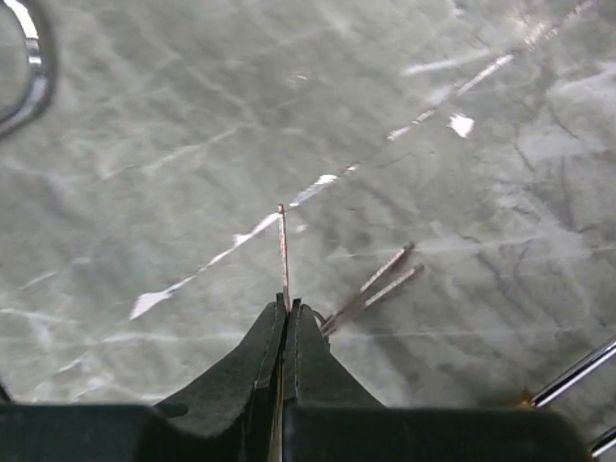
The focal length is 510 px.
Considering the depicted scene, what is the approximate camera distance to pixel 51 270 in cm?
22.7

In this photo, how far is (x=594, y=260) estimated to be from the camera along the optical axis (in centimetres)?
14.4

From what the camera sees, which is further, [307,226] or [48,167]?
[48,167]

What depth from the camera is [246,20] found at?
6.57 inches

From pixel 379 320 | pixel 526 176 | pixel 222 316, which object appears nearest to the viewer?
pixel 526 176

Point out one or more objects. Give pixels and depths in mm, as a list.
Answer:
- thin key (283, 248): 178 mm

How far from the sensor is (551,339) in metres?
0.153

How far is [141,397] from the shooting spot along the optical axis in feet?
0.734

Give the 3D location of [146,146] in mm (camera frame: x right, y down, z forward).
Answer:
(-60, -31, 192)

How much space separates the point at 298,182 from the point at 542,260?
0.261 ft

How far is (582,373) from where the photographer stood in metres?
0.150

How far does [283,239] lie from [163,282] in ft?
0.191

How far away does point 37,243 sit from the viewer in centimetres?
22.6

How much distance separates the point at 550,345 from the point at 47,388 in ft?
0.742

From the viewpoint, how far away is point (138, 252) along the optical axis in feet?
0.674

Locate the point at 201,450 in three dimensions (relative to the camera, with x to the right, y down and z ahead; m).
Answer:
(-0.010, 0.020, 0.046)

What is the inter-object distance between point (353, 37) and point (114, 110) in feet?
0.313

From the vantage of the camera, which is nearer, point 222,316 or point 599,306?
point 599,306
